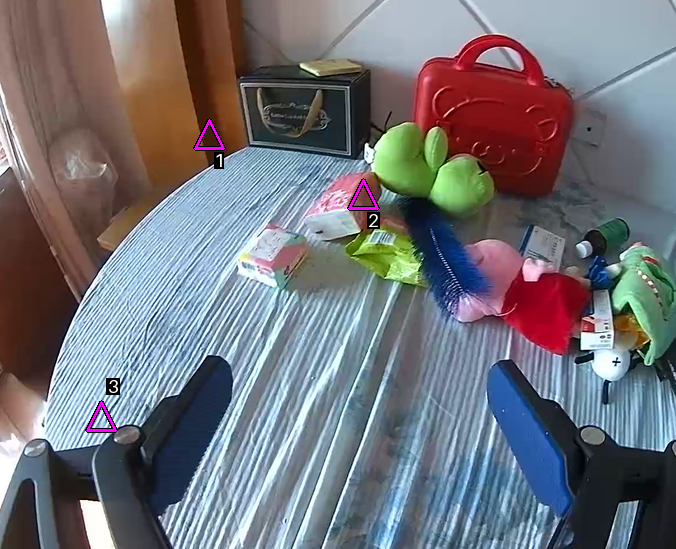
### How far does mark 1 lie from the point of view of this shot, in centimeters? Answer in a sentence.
In this image, the depth of mark 1 is roughly 84.6 cm.

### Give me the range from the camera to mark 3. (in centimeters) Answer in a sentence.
In camera coordinates, mark 3 has a depth of 35.4 cm.

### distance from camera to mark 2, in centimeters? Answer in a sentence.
From the lens, mark 2 is about 52.2 cm away.

